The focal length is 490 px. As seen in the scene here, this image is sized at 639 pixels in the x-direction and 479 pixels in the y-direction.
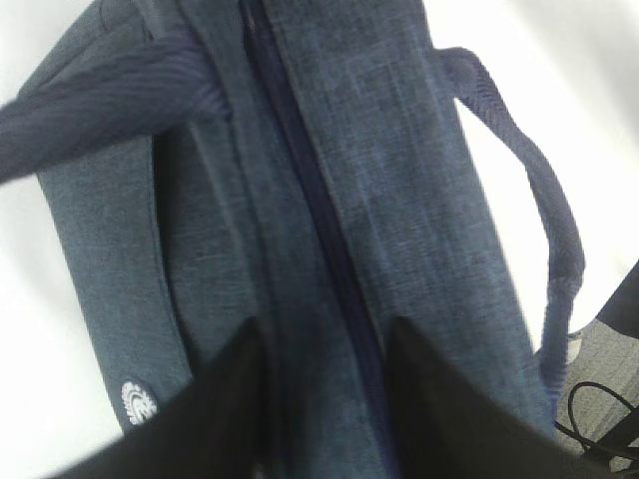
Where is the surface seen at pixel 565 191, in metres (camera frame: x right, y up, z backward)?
(0.211, 0.028, -0.425)

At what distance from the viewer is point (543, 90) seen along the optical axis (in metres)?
0.41

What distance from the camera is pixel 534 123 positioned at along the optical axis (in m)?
0.41

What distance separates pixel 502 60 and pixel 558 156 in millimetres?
96

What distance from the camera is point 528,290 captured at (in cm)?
41.1

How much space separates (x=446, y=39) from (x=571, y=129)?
5.68 inches

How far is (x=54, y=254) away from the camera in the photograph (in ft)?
0.93

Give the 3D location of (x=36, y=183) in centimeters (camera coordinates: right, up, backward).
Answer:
(-15.7, 2.2, -27.5)

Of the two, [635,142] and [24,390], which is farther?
[635,142]

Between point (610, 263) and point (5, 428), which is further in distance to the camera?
point (610, 263)

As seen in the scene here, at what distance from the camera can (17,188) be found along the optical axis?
27.3 centimetres

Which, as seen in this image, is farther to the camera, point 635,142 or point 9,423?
point 635,142

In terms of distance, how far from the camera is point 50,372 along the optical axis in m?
0.28

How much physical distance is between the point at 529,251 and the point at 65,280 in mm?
344

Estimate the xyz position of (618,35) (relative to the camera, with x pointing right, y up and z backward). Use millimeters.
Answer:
(271, 171, -449)

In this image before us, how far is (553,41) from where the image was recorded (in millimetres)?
420

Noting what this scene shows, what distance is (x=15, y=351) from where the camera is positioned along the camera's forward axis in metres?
0.28

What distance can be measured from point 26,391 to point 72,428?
0.111 feet

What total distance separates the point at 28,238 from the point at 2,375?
0.254 feet

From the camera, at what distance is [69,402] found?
28.7 centimetres
